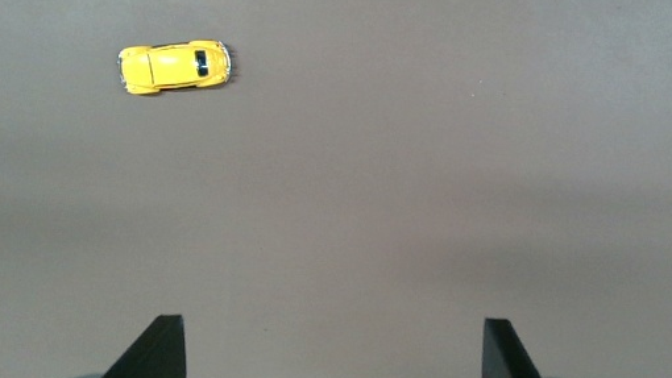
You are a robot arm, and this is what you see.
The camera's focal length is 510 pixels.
Query: Need to align with the car: what's my horizontal and vertical correction? Roughly is fine. Write numbers in words.
Result: Left by six inches, up by four inches
Query: What's the along-axis gap between the gripper tips and the car? Roughly is fine. Write numbers in words.
Result: Thirteen inches
